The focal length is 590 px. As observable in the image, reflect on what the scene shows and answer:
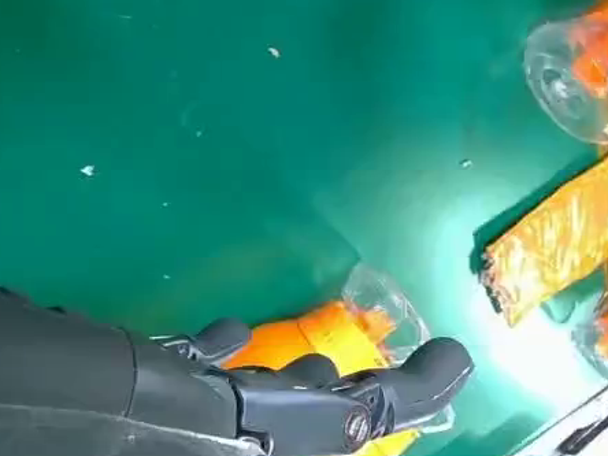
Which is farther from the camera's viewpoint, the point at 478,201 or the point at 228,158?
the point at 478,201

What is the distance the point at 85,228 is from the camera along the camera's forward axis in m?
0.249

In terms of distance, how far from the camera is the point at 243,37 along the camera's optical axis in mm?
227

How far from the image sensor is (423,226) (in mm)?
357

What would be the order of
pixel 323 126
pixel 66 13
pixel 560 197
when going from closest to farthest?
pixel 66 13
pixel 323 126
pixel 560 197

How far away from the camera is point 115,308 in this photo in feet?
0.933

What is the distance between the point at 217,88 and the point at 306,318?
0.461 feet

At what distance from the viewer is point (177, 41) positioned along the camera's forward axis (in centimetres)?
21.7

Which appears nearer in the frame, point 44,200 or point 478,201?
point 44,200

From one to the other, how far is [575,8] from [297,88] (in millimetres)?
161

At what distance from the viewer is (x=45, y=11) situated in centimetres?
19.0

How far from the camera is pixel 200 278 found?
11.71 inches

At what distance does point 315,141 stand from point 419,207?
0.096 m

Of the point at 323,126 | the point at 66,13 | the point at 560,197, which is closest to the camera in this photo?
the point at 66,13

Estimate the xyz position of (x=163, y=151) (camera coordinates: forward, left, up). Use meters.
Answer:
(0.243, 0.057, 0.031)

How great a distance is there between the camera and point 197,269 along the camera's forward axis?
0.962 ft

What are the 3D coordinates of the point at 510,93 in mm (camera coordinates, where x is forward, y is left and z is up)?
(318, -112, 73)

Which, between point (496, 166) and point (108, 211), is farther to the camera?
point (496, 166)

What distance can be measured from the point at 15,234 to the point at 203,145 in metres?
0.082

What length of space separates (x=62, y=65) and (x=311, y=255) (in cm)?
16.6

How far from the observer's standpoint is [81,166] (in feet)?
0.757

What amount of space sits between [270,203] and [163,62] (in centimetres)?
9.2

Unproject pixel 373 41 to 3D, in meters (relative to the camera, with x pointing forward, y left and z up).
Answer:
(0.256, -0.030, 0.081)
